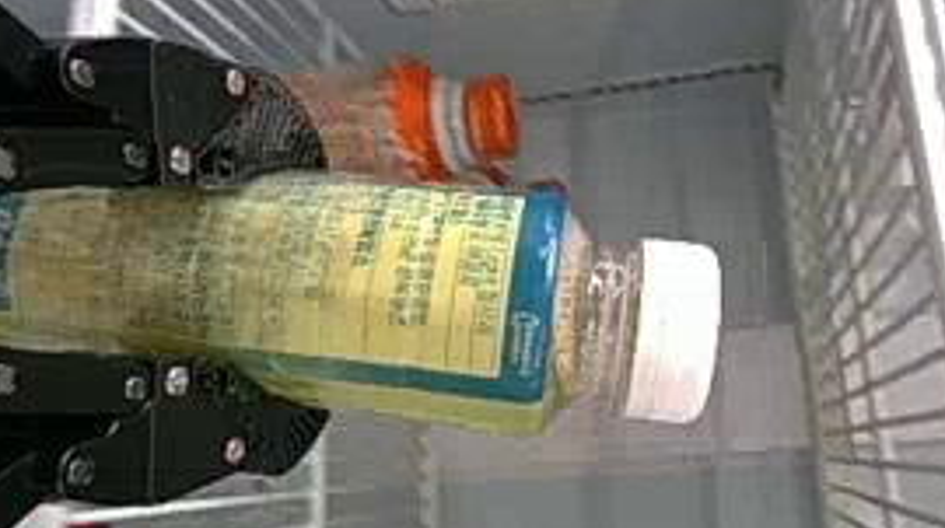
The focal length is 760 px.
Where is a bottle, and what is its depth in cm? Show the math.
Pixel: (425, 302)
Endpoints: (316, 403), (334, 177)
Size in pixels = sqrt((334 - 316)**2 + (403 - 177)**2) = 227 px
Physical size ~ 4.7 cm
Depth = focal length * physical size / size in pixels = 760 * 4.7 / 227 = 15.7 cm
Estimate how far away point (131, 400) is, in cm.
12.5
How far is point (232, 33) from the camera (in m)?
0.36
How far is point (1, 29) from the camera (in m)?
0.11
